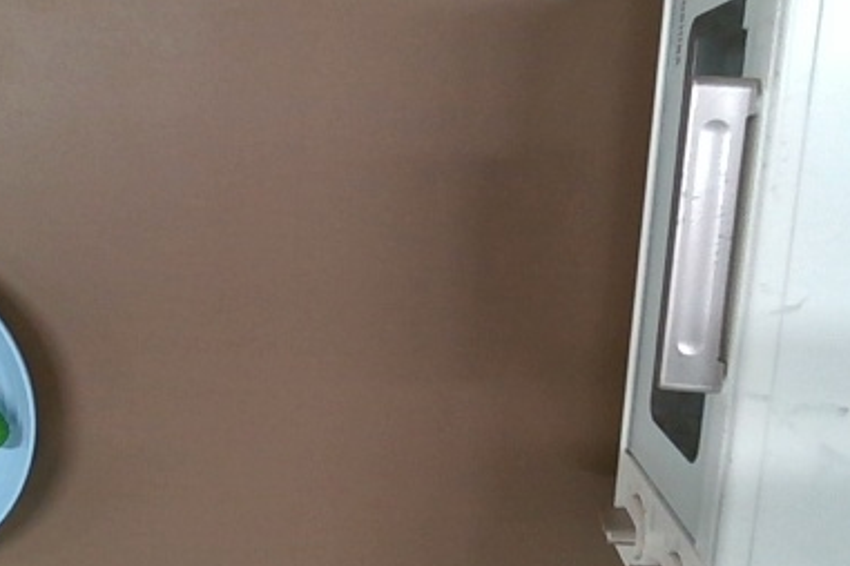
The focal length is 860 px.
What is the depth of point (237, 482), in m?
0.590
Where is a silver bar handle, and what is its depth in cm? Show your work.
Location: (721, 101)
Opposite edges: (687, 390), (725, 78)
Span in pixels = √((725 − 687)² + (390 − 78)²) = 314 px
Actual span ≈ 13.3 cm
Depth = focal length × actual span / span in pixels = 860 × 13.3 / 314 = 36.4 cm
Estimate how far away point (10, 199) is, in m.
0.560
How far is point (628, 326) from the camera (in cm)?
56.9
